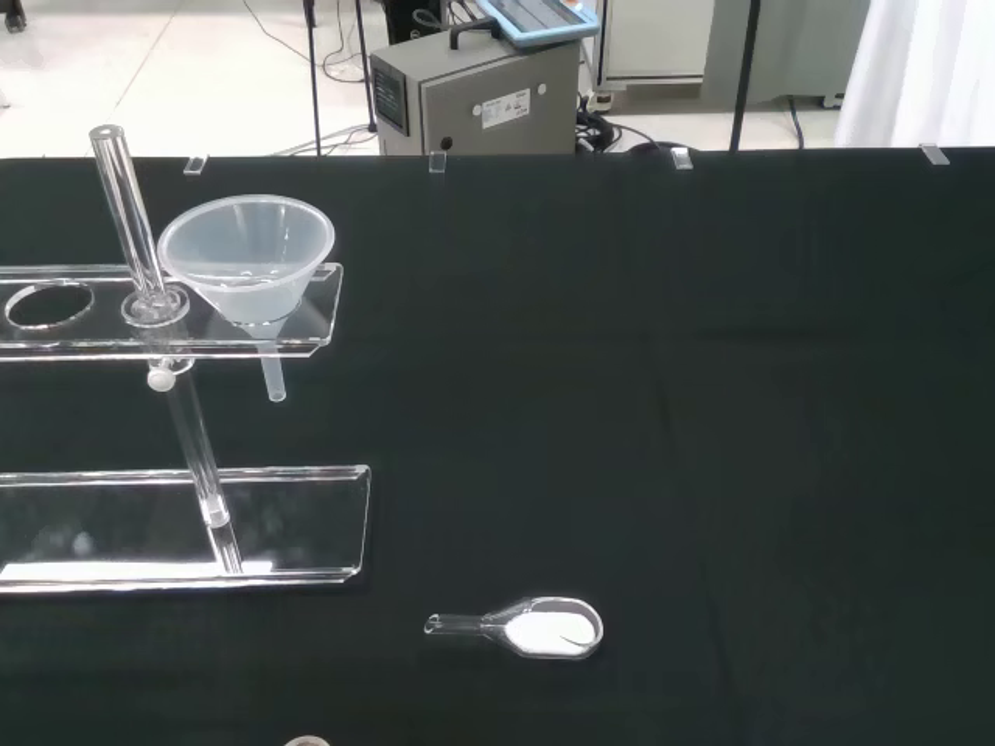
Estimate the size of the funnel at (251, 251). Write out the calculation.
Physical span ≈ 8.0 cm
Endpoints: (187, 212), (307, 286)
Apparent span = √((307 - 187)² + (286 - 212)²) = 141 px
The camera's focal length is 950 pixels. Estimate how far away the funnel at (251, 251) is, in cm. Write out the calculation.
Distance from the camera = focal length × physical span / apparent span = 950 × 8.0 / 141 = 53.9 cm
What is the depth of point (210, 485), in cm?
61.3
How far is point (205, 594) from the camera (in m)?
0.600
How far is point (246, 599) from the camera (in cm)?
59.7
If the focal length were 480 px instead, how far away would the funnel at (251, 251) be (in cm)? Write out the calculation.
Distance from the camera = focal length × physical span / apparent span = 480 × 8.0 / 141 = 27.2 cm
